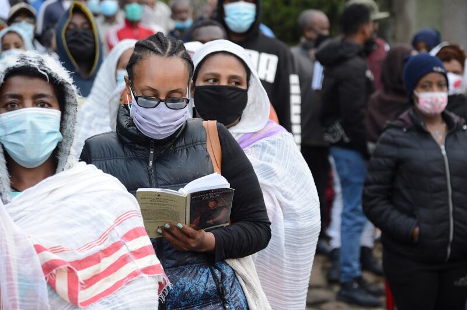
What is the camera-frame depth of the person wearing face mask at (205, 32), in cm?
493.8
